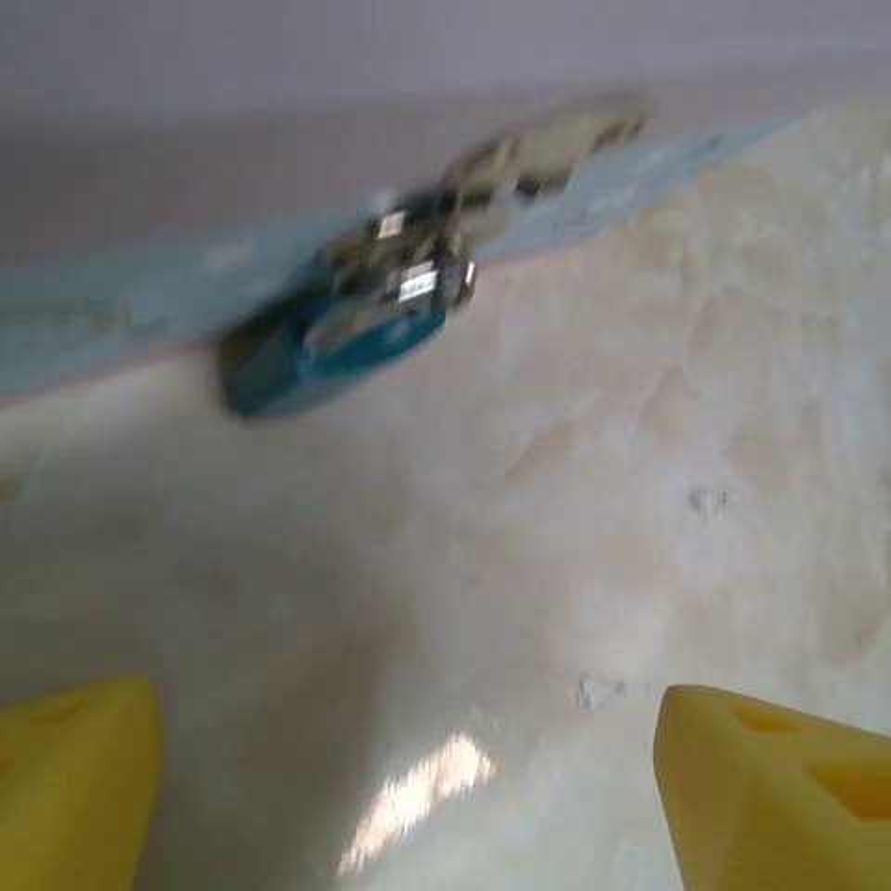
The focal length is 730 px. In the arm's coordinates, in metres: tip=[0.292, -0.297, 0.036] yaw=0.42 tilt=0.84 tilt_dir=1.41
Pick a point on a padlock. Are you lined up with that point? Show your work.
Padlock: at (333, 342)
Where the gripper would land if it went straight down: (337, 702)
Offset right in the image: about -0.018 m
Offset up in the image: about 0.044 m
Image right, in the arm's axes = (cos(yaw), sin(yaw)) = (cos(0.42), sin(0.42)) = (0.913, 0.408)
Image up, in the arm's axes = (-sin(yaw), cos(yaw)) = (-0.408, 0.913)
Move = offset right * image right + offset up * image up = -0.018 * (0.913, 0.408) + 0.044 * (-0.408, 0.913) = (-0.034, 0.033) m
Goal = tip + move = (0.292, -0.297) + (-0.034, 0.033) = (0.258, -0.264) m
Distance to move = sqrt((-0.034)^2 + 0.033^2) = 0.047 m
Lined up (within 0.02 m)? 0.047 >= 0.02, so no
